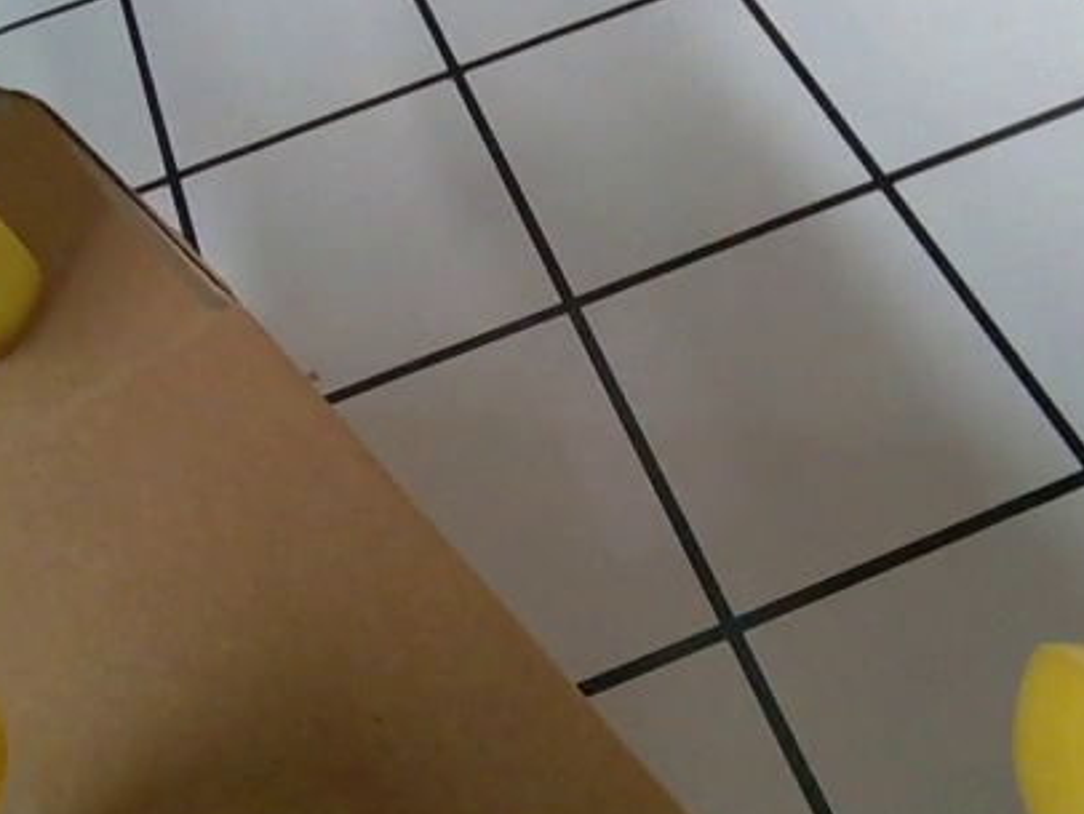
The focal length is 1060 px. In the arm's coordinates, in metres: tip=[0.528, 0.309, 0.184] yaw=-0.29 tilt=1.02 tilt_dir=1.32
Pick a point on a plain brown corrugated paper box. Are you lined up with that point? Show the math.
Plain brown corrugated paper box: pixel (292, 737)
Where the gripper would land if lowered vertically: (507, 732)
Offset right in the image: about -0.022 m
Offset up in the image: about 0.001 m
Image right, in the arm's axes = (cos(yaw), sin(yaw)) = (cos(-0.29), sin(-0.29)) = (0.958, -0.286)
Image up, in the arm's axes = (-sin(yaw), cos(yaw)) = (0.286, 0.958)
Move = offset right * image right + offset up * image up = -0.022 * (0.958, -0.286) + 0.001 * (0.286, 0.958) = (-0.021, 0.007) m
New position = tip + move = (0.528, 0.309) + (-0.021, 0.007) = (0.507, 0.316) m
Length of the move = sqrt((-0.021)^2 + 0.007^2) = 0.022 m
Lined up (within 0.02 m)? 0.022 >= 0.02, so no
